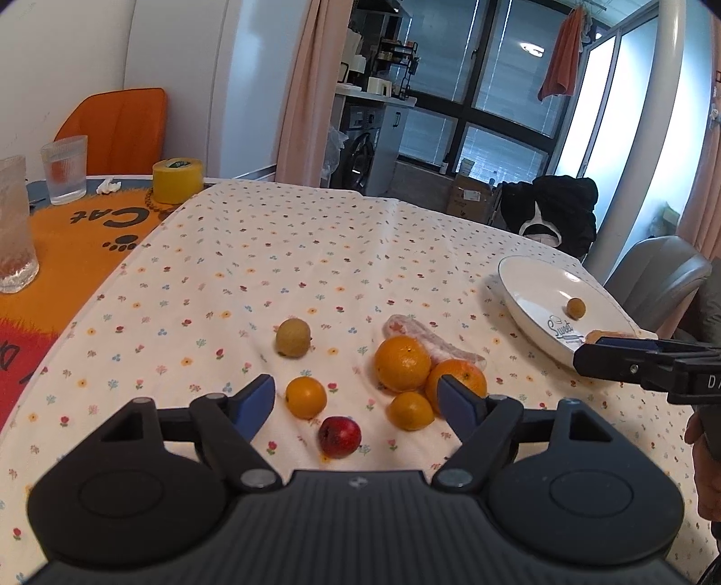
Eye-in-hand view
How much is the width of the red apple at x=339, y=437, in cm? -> approximately 2.5 centimetres
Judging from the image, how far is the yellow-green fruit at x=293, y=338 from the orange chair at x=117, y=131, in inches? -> approximately 40.4 inches
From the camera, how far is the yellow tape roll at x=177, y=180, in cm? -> approximately 39.5 centimetres
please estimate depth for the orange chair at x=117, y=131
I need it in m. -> approximately 0.738 metres
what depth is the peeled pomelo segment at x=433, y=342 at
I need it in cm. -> approximately 25.2 centimetres
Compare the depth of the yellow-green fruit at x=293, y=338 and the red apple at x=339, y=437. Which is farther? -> the yellow-green fruit
